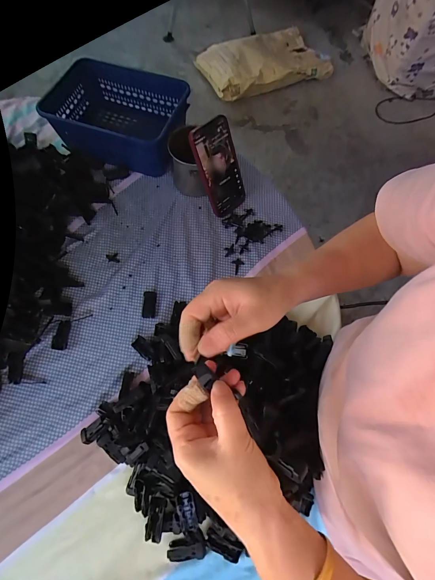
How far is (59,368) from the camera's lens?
0.471m

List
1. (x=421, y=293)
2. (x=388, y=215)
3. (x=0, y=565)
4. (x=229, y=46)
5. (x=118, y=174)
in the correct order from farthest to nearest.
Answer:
(x=229, y=46)
(x=118, y=174)
(x=0, y=565)
(x=388, y=215)
(x=421, y=293)

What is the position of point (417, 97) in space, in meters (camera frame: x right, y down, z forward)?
(1.380, -1.328, 2.075)

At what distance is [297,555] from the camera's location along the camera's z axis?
0.203m

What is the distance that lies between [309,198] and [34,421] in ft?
5.006

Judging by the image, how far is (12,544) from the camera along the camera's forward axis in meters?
0.385

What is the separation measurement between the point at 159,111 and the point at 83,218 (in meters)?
0.301

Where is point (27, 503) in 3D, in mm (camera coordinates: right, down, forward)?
(-254, 287, 403)

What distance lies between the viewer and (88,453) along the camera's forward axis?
427 millimetres

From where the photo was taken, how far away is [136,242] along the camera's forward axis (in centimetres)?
55.9

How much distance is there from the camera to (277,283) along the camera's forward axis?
273mm

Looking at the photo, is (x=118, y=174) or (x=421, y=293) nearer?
(x=421, y=293)

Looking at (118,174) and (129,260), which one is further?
(118,174)

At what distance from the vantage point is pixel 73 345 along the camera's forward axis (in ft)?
1.586

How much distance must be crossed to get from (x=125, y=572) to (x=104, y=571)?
2.7 centimetres

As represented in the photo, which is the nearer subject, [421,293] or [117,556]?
[421,293]

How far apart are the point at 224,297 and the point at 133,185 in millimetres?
450

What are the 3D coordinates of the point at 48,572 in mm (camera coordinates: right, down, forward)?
(-212, 353, 376)

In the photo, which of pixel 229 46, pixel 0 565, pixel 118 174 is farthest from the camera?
pixel 229 46

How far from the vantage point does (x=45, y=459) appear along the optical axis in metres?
0.423

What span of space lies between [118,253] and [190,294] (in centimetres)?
15.6

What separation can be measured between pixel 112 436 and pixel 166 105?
64.3 centimetres

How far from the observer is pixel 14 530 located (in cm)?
39.2
